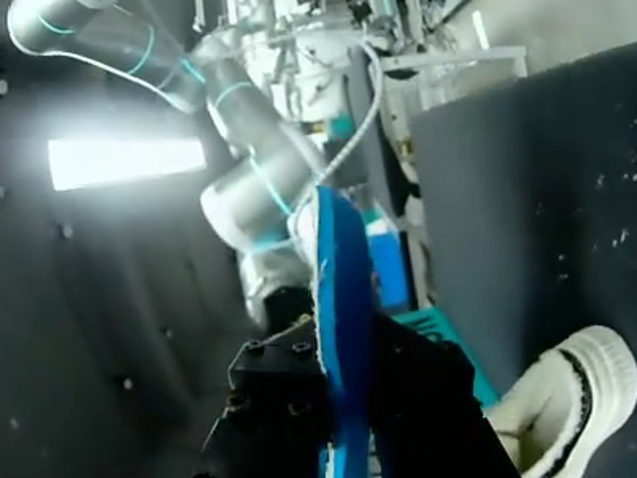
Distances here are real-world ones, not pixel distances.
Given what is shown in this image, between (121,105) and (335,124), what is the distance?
8.943 ft

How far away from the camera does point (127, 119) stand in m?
3.495

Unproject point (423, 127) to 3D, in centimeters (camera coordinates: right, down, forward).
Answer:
(17.9, -19.0, 53.5)

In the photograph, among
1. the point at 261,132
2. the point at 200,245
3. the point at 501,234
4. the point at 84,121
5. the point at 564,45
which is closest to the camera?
the point at 501,234

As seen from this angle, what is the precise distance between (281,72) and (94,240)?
2.312m

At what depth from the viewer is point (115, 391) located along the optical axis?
2520mm

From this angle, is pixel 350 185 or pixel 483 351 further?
pixel 350 185

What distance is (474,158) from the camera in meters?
0.348

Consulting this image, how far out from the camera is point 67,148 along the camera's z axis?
156.7 centimetres

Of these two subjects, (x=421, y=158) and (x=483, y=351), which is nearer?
(x=483, y=351)

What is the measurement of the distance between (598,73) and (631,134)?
41 millimetres

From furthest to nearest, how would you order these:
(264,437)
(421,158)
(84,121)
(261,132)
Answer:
(84,121), (421,158), (261,132), (264,437)

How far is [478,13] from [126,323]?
385.4 cm

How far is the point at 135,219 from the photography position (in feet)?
11.999

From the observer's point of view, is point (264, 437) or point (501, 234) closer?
point (264, 437)

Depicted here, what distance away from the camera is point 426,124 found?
51.4 cm

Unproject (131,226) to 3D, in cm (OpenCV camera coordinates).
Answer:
(-223.0, -8.7, 354.6)

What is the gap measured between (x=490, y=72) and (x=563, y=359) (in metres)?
1.636

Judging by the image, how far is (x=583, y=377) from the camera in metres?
0.139

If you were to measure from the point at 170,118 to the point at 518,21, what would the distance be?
472.0 centimetres

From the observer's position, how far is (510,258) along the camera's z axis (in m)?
0.308

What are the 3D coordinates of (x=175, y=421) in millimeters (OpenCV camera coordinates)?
(-1623, 2065, 3107)

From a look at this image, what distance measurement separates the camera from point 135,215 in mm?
3684
